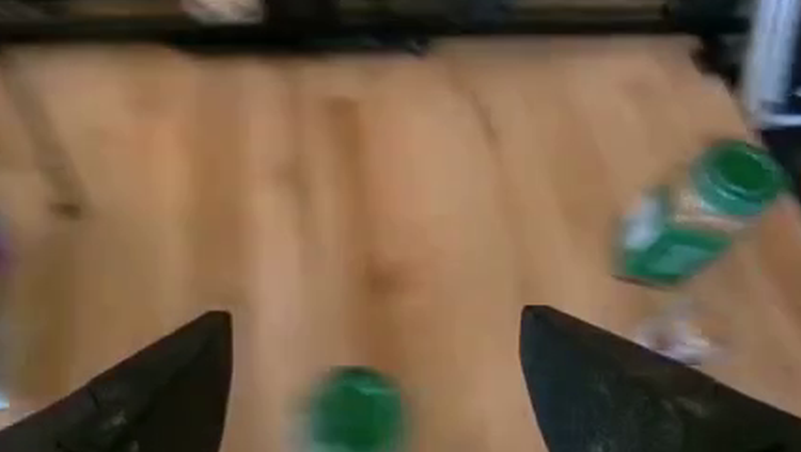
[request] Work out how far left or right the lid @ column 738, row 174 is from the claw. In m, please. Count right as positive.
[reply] 0.217
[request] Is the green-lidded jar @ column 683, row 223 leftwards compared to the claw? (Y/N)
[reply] N
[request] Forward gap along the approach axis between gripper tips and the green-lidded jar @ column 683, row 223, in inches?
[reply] 9.2
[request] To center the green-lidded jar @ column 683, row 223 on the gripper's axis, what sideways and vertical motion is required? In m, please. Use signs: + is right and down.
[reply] 0.203, 0.062
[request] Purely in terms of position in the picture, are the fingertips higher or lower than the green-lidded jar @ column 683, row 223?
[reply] lower
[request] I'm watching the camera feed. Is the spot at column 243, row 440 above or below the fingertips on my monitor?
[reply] below
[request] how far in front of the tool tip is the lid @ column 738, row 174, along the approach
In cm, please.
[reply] 21.9
